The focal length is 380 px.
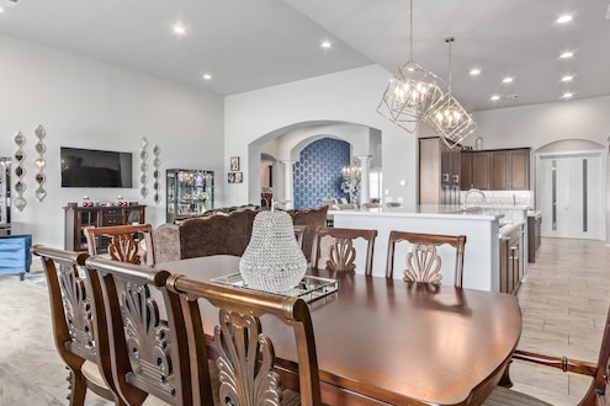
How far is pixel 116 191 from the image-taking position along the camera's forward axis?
7672mm

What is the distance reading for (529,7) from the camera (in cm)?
358

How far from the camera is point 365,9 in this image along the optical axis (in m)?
3.68

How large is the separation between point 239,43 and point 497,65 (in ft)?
13.3

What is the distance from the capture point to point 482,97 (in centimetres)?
747

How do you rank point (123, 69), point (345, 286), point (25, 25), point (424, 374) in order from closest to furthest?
point (424, 374), point (345, 286), point (25, 25), point (123, 69)

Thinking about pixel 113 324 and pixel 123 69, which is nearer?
pixel 113 324

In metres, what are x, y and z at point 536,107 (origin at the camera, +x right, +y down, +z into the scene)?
(5.21, -2.14, 8.08)

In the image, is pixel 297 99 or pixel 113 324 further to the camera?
pixel 297 99

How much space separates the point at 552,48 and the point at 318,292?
5025 millimetres

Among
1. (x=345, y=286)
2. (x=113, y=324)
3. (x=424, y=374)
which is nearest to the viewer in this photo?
(x=424, y=374)

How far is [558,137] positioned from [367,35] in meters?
5.98

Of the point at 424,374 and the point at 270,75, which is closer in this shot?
the point at 424,374

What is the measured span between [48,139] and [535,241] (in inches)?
330

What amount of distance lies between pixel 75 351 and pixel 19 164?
20.0ft

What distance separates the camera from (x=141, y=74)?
311 inches

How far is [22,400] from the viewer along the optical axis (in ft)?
7.53

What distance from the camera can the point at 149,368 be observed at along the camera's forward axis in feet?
4.31

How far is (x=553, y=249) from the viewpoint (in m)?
7.08

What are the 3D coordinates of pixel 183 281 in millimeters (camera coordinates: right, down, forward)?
(-317, 204, 1020)

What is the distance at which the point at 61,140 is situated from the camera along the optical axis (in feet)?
22.5

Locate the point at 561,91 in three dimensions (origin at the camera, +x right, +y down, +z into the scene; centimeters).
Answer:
(498, -216, 695)

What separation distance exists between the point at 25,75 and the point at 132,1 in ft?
9.56
